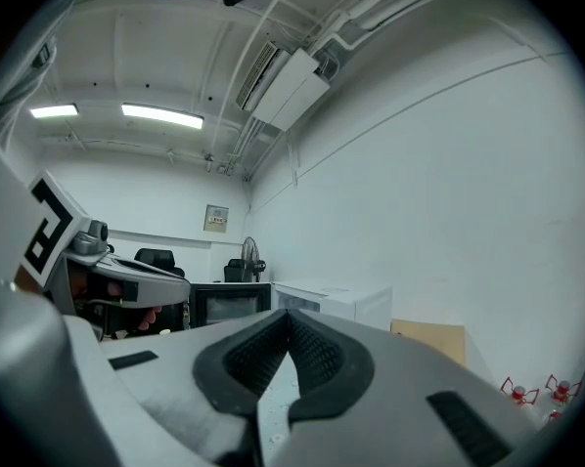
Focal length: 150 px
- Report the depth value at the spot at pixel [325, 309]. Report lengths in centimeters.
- It's about 34.7 centimeters away.
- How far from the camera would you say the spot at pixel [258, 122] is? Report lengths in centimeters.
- 186.5 centimeters from the camera.
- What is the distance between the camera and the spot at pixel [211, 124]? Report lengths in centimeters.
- Roughly 192.6 centimeters from the viewpoint.
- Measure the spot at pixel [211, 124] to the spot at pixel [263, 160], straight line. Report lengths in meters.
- I get 1.125 meters.
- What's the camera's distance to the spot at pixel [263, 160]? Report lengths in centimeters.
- Maybe 264.8 centimeters.
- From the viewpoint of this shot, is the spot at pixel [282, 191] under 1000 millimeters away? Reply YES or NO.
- NO
